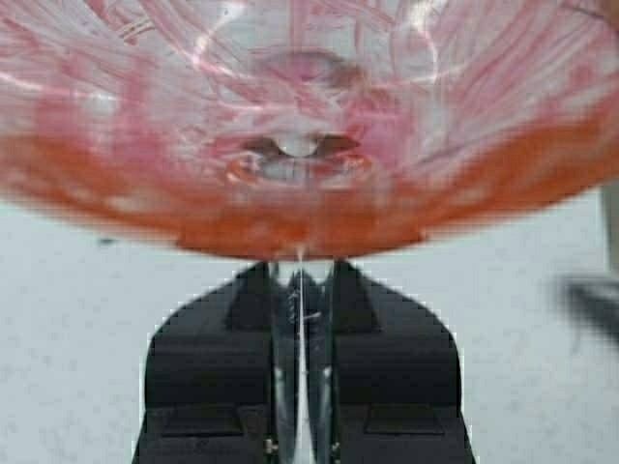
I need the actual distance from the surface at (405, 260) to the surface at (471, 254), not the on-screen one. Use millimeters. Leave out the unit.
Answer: 36
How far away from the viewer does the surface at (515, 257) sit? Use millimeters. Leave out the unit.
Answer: 346
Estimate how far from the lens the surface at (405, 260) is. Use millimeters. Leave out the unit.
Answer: 341
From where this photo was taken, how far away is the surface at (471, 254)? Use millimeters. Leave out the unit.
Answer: 343
